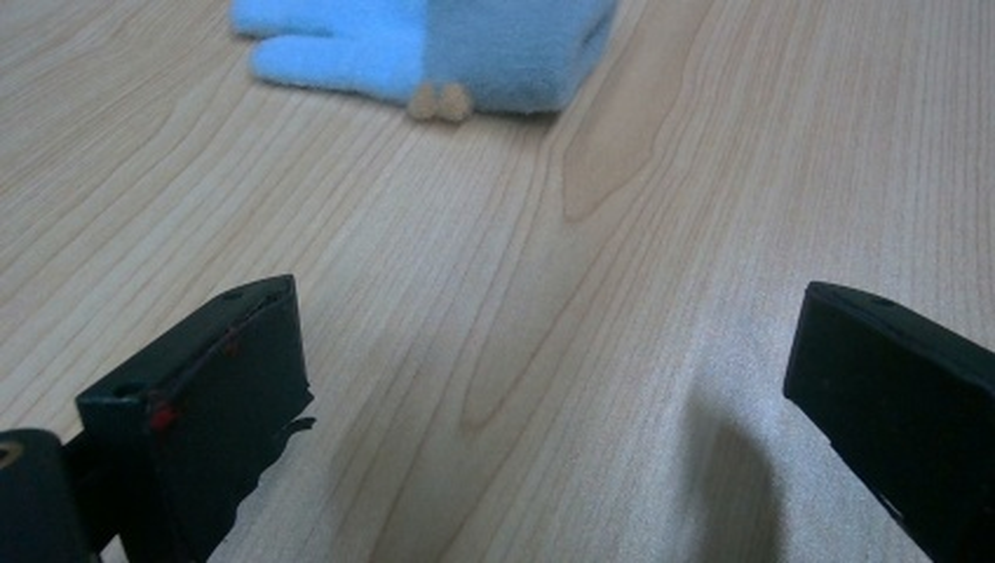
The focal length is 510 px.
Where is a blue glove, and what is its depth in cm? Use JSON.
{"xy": [447, 57], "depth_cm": 14.9}
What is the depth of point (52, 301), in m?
0.126
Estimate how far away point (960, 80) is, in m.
0.155
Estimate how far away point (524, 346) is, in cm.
11.5
